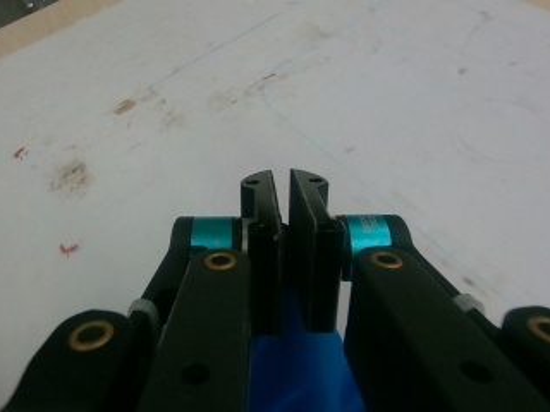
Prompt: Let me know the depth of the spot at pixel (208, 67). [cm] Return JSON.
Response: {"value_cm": 27.7}

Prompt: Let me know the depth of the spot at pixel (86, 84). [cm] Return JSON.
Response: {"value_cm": 27.8}

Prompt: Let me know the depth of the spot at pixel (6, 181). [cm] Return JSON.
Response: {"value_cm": 23.1}

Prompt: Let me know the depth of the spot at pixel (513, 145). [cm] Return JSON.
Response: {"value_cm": 21.9}

